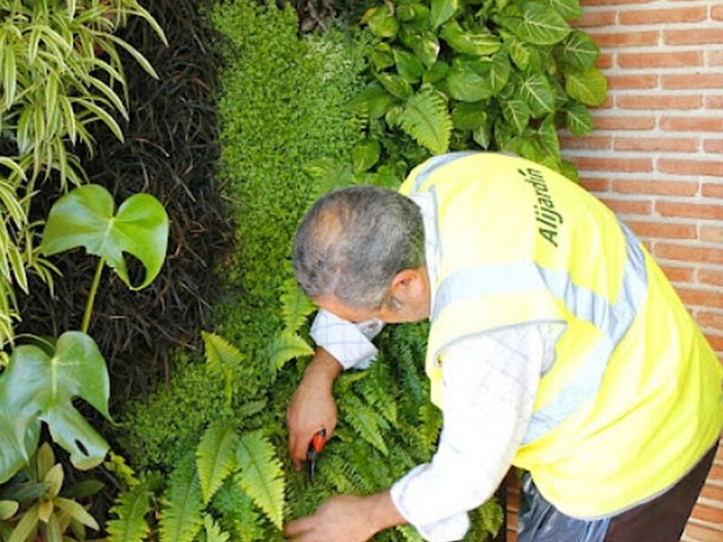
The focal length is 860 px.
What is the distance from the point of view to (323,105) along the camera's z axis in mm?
2332

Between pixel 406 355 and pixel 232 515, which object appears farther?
pixel 406 355

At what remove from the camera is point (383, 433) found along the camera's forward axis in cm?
231

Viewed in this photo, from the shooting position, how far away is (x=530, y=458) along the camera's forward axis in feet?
5.60

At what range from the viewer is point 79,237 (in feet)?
5.42

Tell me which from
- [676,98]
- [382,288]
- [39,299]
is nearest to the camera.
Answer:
[382,288]

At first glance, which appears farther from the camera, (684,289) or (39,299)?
(684,289)

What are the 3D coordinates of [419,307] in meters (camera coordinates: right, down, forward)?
(0.11, 0.07, 1.60)

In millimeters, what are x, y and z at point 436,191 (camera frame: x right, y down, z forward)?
(141, -149, 1617)

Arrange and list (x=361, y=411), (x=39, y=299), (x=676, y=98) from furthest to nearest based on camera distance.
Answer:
(x=676, y=98)
(x=361, y=411)
(x=39, y=299)

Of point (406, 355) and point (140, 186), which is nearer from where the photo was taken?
point (140, 186)

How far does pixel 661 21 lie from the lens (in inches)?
105

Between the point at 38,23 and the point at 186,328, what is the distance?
2.57 ft

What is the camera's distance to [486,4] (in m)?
2.50

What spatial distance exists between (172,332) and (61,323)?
0.28 meters

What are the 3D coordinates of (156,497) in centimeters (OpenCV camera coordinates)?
(-49, 54, 204)

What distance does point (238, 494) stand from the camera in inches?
79.0

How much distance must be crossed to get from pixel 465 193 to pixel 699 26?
4.79 feet

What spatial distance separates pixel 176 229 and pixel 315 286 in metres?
0.57

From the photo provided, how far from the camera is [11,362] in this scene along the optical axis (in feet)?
5.32

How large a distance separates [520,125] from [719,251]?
30.5 inches

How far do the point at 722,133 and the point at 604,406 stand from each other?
4.57 feet

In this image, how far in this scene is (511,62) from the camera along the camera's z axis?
254 cm
